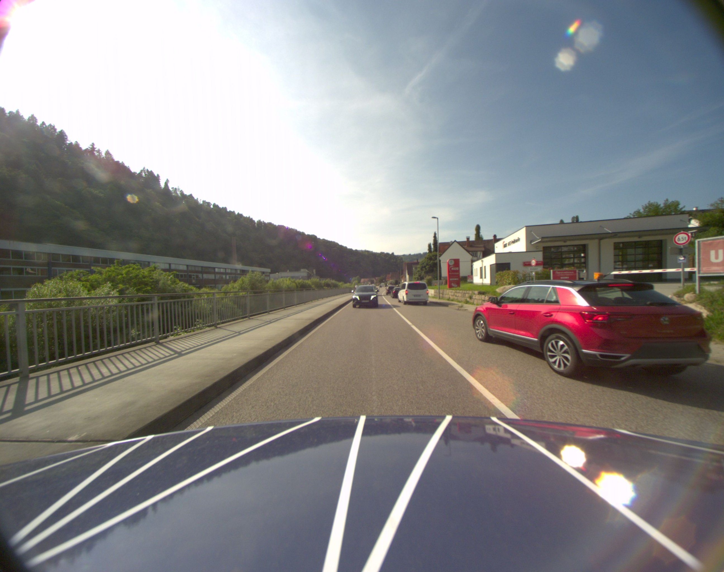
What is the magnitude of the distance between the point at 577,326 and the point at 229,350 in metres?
6.86

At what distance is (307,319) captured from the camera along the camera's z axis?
11.8m

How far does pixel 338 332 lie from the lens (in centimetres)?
925

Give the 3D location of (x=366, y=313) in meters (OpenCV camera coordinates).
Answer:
(0.19, 1.51, 15.75)

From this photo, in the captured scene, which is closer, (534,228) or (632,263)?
(534,228)

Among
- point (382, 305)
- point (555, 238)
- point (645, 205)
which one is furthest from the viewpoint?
point (645, 205)

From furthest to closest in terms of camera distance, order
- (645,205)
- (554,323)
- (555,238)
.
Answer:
(645,205)
(555,238)
(554,323)

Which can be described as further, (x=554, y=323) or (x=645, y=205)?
(x=645, y=205)

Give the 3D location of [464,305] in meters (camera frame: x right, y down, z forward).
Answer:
(6.54, 1.11, 16.51)

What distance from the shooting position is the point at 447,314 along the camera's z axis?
578 inches

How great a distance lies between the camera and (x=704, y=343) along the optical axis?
264 cm

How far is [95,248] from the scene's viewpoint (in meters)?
48.4

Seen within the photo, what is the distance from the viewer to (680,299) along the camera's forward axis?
3185 mm

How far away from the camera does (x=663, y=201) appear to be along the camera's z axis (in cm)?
4812

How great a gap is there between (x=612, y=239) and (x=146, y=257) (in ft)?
270

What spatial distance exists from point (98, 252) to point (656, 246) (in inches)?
3330

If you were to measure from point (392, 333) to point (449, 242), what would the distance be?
56.7 meters

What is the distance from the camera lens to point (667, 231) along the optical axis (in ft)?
71.4

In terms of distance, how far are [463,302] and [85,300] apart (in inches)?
1193

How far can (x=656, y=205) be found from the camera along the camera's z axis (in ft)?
165

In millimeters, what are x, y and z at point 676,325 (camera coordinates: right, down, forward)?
(3567, 418, 2892)

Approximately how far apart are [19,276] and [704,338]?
6640cm

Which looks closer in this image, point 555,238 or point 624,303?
point 624,303
